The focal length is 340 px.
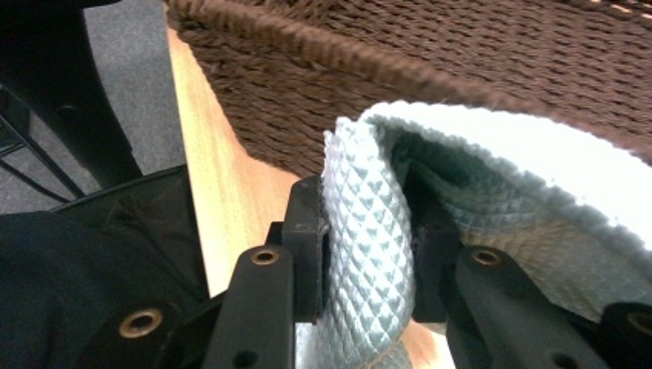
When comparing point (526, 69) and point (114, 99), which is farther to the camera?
point (114, 99)

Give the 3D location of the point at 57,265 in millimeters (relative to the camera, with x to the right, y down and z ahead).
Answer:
(-196, 60, 243)

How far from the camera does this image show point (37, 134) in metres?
1.010

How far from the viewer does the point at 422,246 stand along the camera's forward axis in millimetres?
73

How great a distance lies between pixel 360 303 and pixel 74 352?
247mm

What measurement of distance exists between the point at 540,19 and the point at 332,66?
26.3 cm

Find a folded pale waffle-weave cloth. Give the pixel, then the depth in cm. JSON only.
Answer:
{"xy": [369, 231], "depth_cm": 7.1}

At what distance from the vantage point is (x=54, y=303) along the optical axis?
0.233 m

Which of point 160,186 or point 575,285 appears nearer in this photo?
point 575,285

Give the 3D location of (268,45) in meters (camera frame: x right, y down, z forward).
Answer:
(-0.022, -0.054, 0.131)

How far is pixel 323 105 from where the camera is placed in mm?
147

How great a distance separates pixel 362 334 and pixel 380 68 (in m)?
0.085

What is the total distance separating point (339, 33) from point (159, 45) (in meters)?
1.148

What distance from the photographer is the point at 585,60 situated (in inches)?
10.29

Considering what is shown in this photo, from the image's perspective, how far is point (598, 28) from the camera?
10.96 inches

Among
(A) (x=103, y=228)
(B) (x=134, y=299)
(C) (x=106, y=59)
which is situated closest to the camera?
(B) (x=134, y=299)

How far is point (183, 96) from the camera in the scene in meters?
0.257

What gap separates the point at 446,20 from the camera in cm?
28.5
